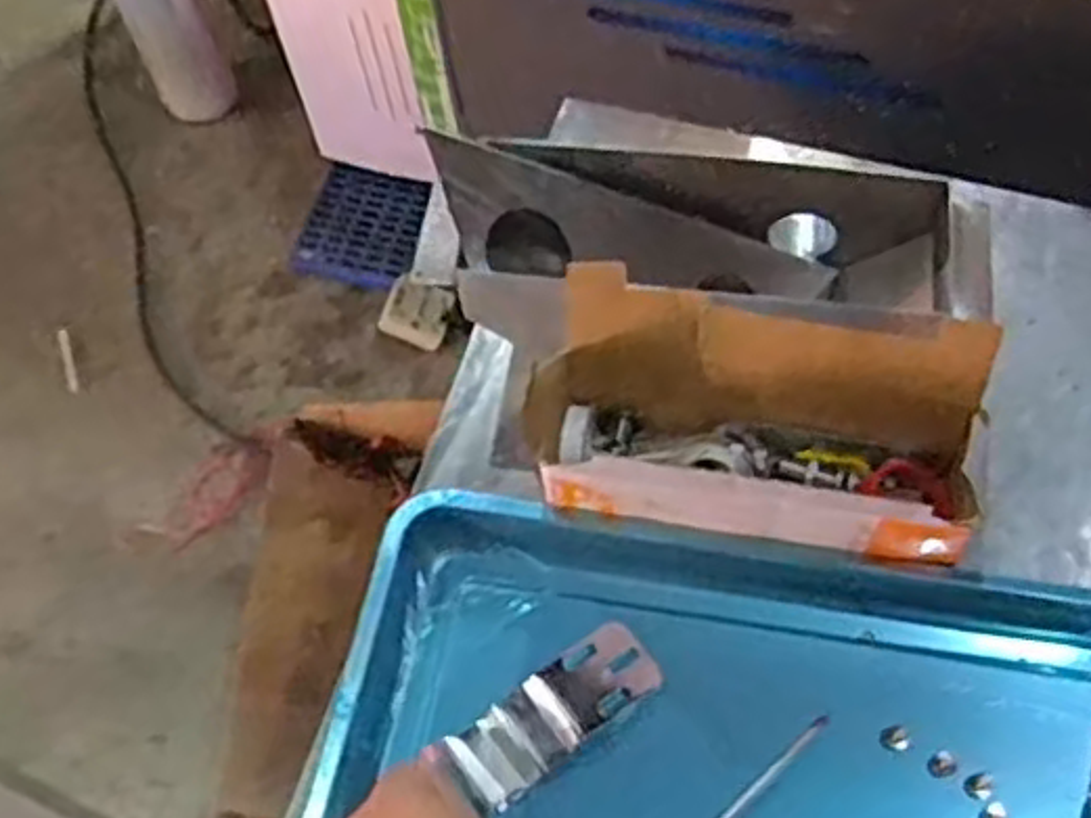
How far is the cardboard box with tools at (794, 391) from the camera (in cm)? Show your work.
Endpoints: (532, 379), (969, 448)
Physical span ≈ 30.3 cm
Span in the image = √((969 − 532)² + (448 − 379)²) = 442 px
Focal length ≈ 1170 px
Distance from the camera = focal length × physical span / span in the image = 1170 × 30.3 / 442 = 80.2 cm
